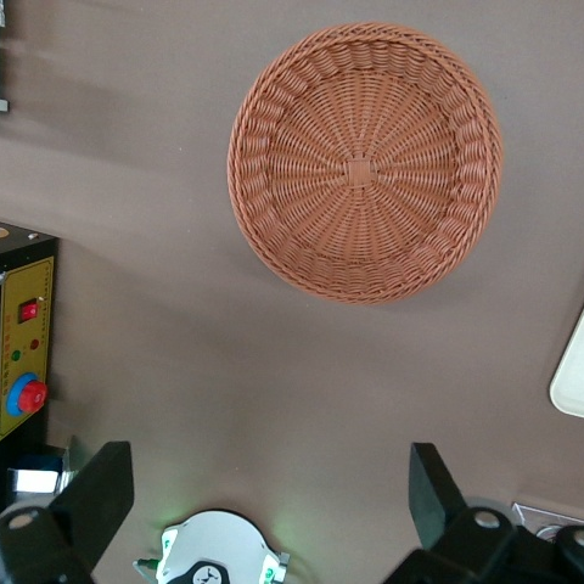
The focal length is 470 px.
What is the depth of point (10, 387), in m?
0.600
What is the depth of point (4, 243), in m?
0.546
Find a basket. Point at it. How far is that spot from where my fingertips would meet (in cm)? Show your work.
Where the fingertips would meet: at (274, 449), depth ~ 16.3 cm
Basket: at (364, 152), depth ~ 54.3 cm
Forward = object depth - fingertip depth = 54.3 - 16.3 = 38.0 cm
Right of the fingertips ~ 7.5 cm
Down from the fingertips ~ -22.0 cm
Distance = sqrt(forward**2 + right**2 + down**2) = sqrt(38.0**2 + 7.5**2 + (-22.0)**2) = 44.5 cm
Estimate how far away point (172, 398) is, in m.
0.681
